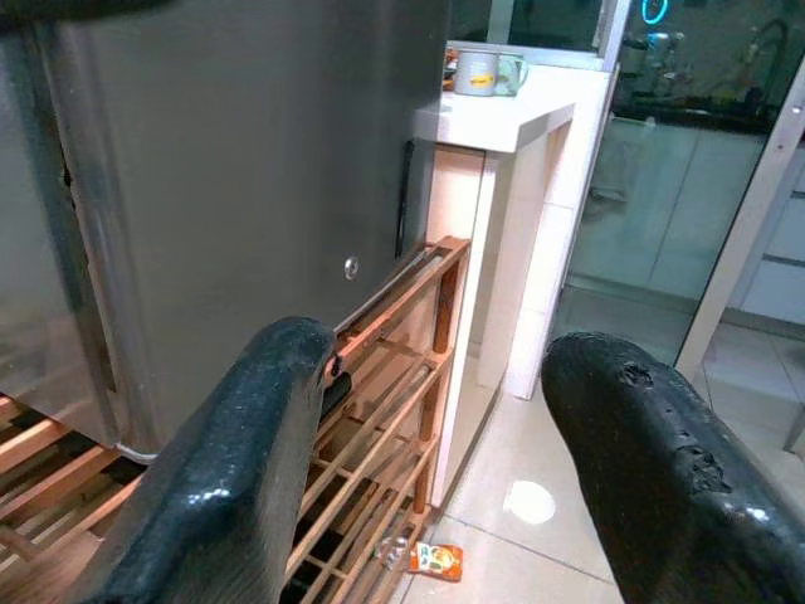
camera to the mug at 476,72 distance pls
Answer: 93.5 cm
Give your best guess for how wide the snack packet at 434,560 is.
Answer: 5.2 cm
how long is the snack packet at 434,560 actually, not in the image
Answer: 9.0 cm
